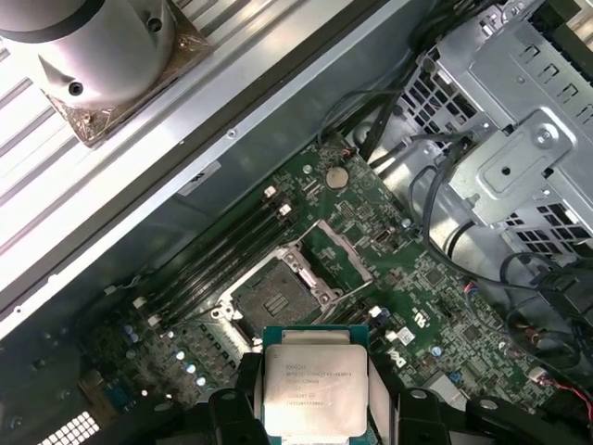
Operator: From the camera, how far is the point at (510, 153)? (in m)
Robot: 0.248 m
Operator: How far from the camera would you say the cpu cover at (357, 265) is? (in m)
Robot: 0.325 m
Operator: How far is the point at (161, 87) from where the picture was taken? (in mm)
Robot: 361 mm
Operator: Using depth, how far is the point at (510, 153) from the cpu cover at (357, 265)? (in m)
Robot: 0.146 m
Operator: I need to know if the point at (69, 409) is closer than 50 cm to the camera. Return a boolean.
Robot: True
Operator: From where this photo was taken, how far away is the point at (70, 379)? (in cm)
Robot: 26.8 cm
